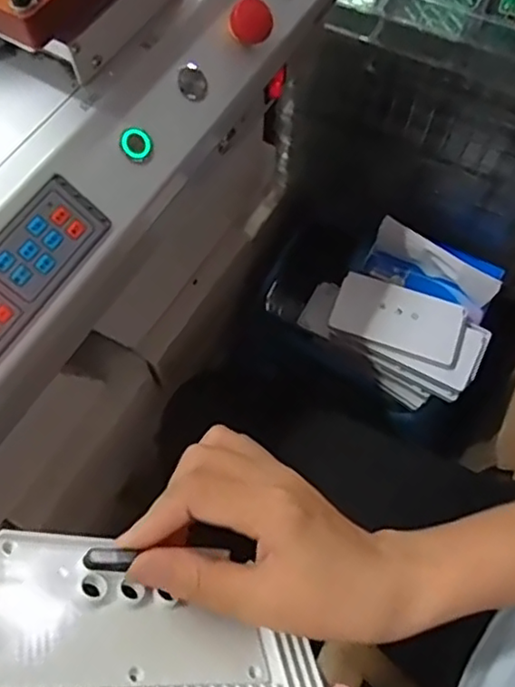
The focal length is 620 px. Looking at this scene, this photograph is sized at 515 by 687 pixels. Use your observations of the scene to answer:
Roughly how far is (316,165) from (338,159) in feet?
0.102

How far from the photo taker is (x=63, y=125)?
1.140ft

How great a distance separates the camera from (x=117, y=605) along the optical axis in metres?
0.292

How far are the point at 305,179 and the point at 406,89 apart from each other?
19.5cm

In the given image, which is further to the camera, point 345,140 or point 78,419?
point 78,419

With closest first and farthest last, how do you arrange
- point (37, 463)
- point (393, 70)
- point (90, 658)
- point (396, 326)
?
1. point (90, 658)
2. point (393, 70)
3. point (396, 326)
4. point (37, 463)

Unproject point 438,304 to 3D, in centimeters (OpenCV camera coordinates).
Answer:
(19.8, -4.4, 67.0)

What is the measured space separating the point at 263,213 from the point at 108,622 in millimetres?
637

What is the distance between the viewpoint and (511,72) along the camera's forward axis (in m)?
0.515

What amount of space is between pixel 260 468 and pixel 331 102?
1.520 ft

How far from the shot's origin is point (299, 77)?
63.4 cm

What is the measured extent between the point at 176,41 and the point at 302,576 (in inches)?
12.61

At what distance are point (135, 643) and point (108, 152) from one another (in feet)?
0.838

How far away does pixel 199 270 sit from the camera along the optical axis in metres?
0.703

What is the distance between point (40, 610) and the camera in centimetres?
27.4

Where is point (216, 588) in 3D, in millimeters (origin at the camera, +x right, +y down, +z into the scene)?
(-19, 111, 297)

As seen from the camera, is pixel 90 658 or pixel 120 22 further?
pixel 120 22

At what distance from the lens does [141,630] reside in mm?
291

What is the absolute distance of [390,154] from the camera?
66.8 centimetres

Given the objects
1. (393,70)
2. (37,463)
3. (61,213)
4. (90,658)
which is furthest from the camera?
(37,463)

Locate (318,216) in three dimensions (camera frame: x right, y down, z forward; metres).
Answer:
(0.082, -0.171, 0.807)

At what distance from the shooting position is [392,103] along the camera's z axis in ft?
1.993

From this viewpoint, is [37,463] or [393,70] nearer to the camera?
[393,70]
